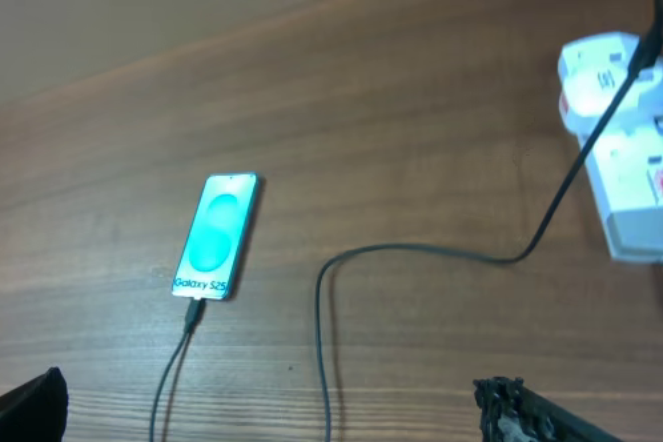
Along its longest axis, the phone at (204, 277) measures 15 cm.
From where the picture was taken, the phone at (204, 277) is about 45 cm away.
